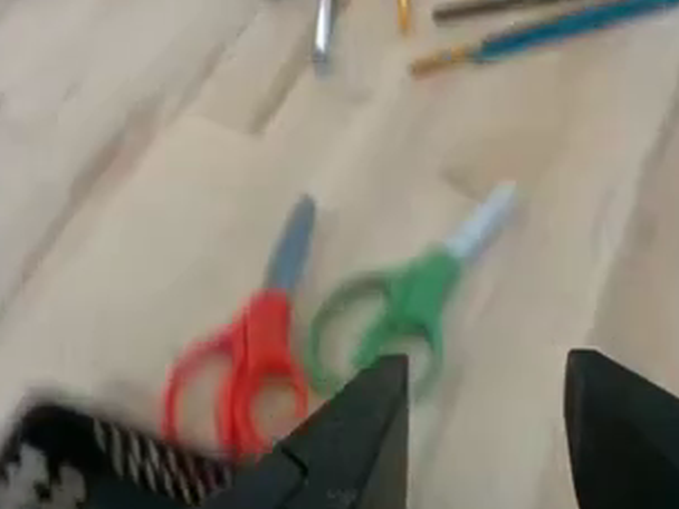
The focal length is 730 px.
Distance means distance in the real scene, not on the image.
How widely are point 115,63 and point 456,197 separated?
190 mm

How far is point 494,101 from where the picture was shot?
36.1 cm

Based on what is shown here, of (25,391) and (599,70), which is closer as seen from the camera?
(25,391)

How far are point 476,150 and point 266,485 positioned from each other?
0.299 meters

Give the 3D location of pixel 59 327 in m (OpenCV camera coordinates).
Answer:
(-0.116, 0.030, 0.318)

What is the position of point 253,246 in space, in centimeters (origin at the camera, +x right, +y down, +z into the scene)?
(-3.7, -0.3, 33.1)

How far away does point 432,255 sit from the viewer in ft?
1.041

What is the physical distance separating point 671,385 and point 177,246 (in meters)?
0.222

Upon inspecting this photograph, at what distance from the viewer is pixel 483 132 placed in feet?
1.155

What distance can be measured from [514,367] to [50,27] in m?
0.297

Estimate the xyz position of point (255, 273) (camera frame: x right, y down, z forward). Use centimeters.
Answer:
(-3.6, 0.8, 32.4)

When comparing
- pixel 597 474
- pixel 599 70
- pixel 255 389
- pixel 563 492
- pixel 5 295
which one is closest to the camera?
pixel 597 474

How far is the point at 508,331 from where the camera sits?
0.996 ft

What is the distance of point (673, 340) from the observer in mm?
296

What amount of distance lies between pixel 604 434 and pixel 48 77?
36.5 centimetres

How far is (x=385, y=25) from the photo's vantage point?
38.9 cm

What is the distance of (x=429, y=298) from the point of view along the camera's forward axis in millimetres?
307

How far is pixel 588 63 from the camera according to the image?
1.211 ft

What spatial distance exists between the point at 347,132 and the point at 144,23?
0.131 meters

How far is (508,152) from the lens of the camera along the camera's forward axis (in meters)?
0.346

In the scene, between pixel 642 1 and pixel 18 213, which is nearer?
pixel 18 213

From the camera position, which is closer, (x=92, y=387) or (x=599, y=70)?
(x=92, y=387)

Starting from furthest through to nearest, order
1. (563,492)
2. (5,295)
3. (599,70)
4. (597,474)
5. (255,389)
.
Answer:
(599,70) > (5,295) > (255,389) > (563,492) > (597,474)
